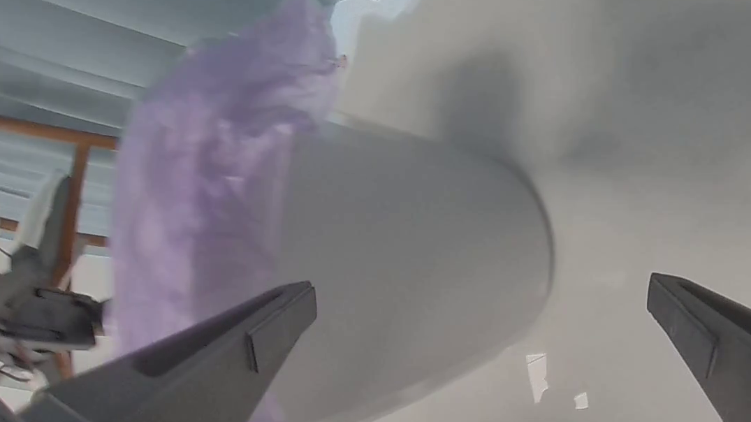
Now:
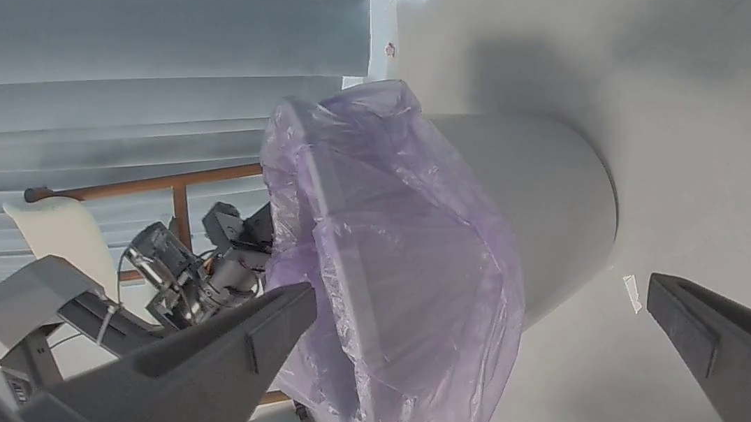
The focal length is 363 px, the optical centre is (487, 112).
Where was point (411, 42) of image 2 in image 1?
[366, 56]
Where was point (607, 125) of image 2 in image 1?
[555, 181]
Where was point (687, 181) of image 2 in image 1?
[634, 255]
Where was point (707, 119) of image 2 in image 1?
[667, 191]
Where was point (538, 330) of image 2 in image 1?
[434, 396]
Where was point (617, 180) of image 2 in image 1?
[556, 243]
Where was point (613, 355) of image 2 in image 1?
out of view
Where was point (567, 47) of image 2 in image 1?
[529, 91]
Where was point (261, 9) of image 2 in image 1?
out of view
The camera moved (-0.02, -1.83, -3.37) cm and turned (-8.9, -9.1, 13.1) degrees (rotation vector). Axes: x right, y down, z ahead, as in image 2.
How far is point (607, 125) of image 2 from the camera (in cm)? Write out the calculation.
In image 1: (555, 181)
Lens distortion: small
Corrected for the turn = (555, 181) rotated by (8.9, 9.1, -13.1) degrees = (623, 102)
Shift in y = 102 - 125 = -23 px
Pixels from centre = 102 - 112 = -10 px
Depth = (focal length × move down - pixels from centre × move ahead) / shift = (363 × (-1.83) - (-10) × (-3.37)) / (-23) = (-664.29 - 33.7) / (-23) = -697.99 / (-23) = 30.3 cm
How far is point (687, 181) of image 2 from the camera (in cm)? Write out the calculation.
In image 1: (634, 255)
Lens distortion: too large to triangulate
Depth ≈ 25.3 cm
